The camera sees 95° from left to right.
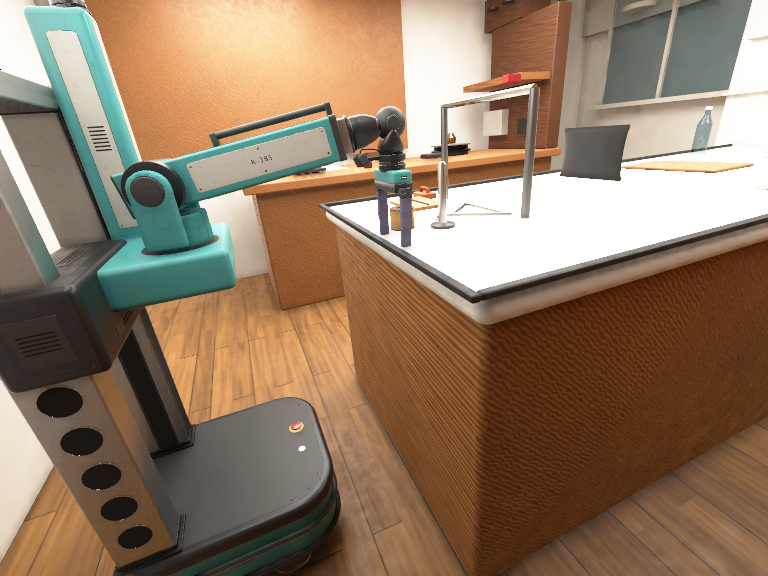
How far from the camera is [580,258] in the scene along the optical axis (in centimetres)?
71.5

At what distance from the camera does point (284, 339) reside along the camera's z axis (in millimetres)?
2258

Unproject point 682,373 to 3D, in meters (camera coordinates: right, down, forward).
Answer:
(0.830, 0.238, 0.987)

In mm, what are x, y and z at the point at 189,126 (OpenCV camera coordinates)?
(-1525, -1266, 2782)

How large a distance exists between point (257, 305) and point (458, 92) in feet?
9.388

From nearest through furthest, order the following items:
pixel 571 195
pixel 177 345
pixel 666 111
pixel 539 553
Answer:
pixel 539 553 < pixel 571 195 < pixel 177 345 < pixel 666 111

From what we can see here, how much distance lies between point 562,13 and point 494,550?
3.437 m

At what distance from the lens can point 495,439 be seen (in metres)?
0.759

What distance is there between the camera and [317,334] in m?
2.282

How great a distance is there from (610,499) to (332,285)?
81.41 inches

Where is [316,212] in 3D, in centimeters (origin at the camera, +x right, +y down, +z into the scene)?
(-47.2, -52.8, 248.0)

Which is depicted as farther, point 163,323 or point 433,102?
point 433,102

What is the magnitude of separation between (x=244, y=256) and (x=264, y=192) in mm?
1256

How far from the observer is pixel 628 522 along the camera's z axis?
1.080 meters

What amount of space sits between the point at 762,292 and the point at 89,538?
2206mm

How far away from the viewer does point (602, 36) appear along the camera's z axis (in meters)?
3.787

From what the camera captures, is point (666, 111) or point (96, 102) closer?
point (96, 102)

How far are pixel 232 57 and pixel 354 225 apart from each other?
253.6 centimetres

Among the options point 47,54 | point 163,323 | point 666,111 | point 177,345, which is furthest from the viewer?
point 666,111

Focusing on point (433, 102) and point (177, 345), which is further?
point (433, 102)

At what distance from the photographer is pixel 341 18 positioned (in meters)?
2.927

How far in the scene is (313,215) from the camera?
8.134 feet

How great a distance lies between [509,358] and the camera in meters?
0.687
